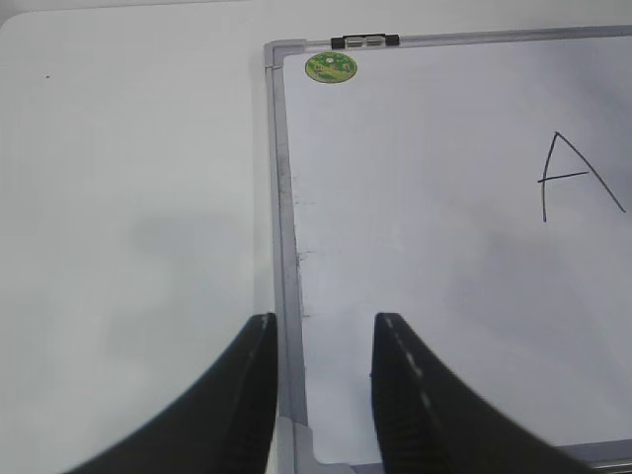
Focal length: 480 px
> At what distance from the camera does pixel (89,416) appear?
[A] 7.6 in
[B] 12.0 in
[B] 12.0 in
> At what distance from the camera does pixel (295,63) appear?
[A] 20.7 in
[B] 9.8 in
[A] 20.7 in
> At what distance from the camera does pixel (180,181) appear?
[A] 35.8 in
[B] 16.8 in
[B] 16.8 in
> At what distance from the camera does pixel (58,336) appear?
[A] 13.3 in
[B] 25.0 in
[A] 13.3 in
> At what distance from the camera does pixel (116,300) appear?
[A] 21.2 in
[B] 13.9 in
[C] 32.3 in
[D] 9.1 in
[B] 13.9 in
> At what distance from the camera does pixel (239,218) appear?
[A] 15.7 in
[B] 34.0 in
[A] 15.7 in
